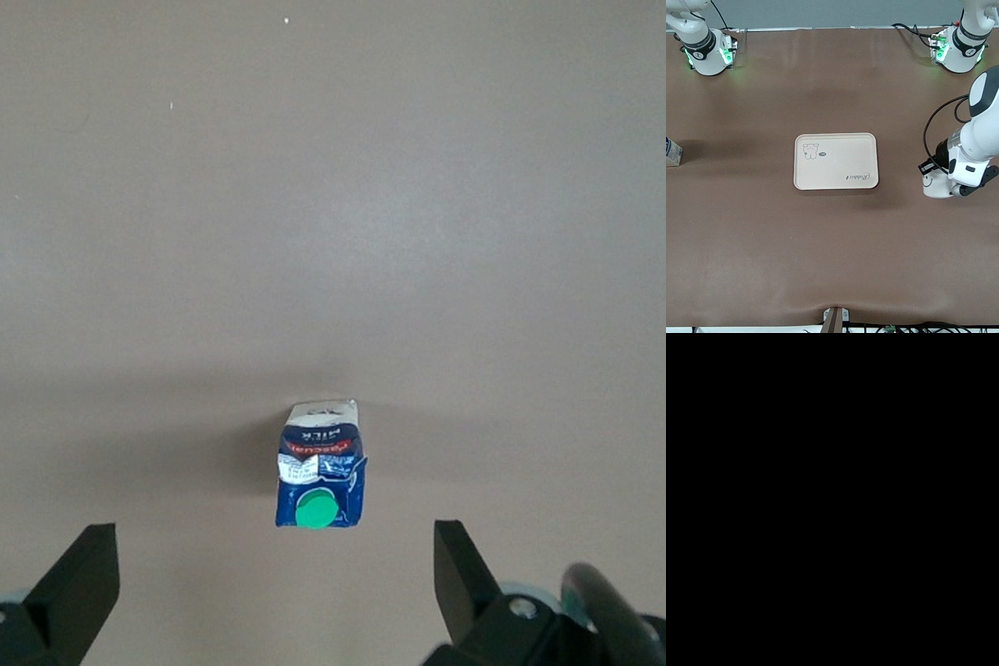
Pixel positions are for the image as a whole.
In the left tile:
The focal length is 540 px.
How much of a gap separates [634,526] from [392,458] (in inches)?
11.80

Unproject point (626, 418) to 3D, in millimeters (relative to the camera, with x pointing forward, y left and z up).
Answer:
(633, -340, -99)

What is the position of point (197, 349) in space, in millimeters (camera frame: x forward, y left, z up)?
(612, 156, -18)

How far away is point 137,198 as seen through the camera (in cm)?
59.5

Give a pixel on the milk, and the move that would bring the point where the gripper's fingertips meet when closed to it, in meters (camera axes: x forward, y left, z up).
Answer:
[318,483], offset (0.264, -0.006, -0.059)

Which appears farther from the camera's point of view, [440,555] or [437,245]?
[437,245]

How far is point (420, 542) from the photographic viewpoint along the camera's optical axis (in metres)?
0.640

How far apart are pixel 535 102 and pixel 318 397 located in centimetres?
40.6

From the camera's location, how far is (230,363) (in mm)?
615

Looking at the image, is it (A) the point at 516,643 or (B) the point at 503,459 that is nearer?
(A) the point at 516,643

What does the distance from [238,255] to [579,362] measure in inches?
16.10

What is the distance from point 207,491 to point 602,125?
61.2 centimetres

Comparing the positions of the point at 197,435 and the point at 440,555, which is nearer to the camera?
the point at 440,555

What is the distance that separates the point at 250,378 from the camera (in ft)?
2.024

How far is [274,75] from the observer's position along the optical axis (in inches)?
23.12

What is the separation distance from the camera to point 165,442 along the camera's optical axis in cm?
62.1

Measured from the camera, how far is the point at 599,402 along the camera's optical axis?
2.068 ft

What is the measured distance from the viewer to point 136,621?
2.100 feet
